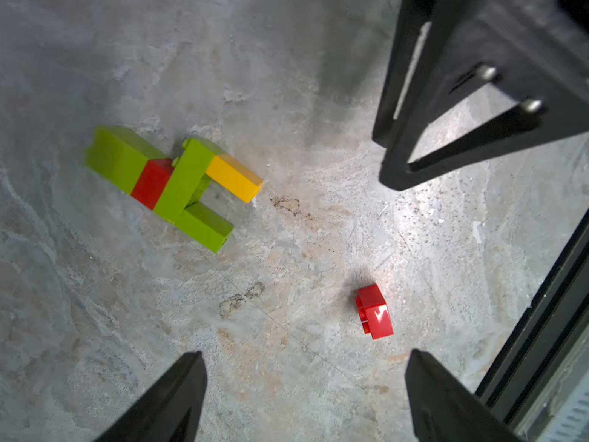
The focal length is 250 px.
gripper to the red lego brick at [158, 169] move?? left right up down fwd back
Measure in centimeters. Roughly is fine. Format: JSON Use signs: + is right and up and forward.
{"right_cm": -11, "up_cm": 3, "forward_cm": 13}
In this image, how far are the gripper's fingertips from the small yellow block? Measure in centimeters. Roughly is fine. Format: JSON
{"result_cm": 14}
